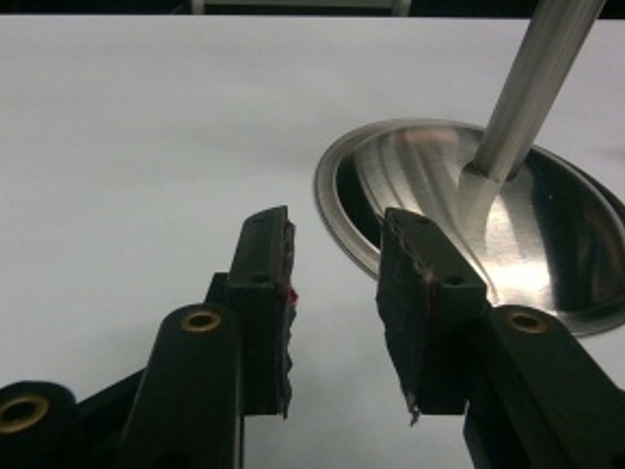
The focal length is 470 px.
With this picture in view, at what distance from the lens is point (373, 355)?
0.149 m

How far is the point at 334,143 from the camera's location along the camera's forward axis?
236 millimetres

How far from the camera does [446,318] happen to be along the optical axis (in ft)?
0.255

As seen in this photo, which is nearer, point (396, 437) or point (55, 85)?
point (396, 437)

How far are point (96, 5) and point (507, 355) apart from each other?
70.05 inches

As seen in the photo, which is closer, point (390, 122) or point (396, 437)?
point (396, 437)

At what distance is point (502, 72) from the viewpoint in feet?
1.127

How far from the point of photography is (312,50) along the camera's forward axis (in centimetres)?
33.0

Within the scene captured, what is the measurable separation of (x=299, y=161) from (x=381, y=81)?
115mm

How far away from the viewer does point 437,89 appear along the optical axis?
306 millimetres

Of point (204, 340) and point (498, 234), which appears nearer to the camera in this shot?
point (204, 340)

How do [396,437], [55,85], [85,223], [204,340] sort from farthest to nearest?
[55,85] → [85,223] → [396,437] → [204,340]

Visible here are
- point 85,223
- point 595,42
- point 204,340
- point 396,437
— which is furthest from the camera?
point 595,42

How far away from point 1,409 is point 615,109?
0.371 m

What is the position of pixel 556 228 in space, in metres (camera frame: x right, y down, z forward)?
(0.103, -0.003, 0.202)

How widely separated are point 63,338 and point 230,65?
21.1cm

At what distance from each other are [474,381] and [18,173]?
196 millimetres

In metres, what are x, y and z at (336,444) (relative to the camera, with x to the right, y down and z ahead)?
(0.006, 0.056, 0.126)

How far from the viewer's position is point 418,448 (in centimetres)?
12.8

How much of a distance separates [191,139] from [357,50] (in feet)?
0.555

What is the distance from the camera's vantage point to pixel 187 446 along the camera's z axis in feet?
0.161

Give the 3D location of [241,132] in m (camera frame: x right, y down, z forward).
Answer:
(-0.037, -0.052, 0.238)

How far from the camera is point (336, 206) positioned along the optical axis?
0.197 metres
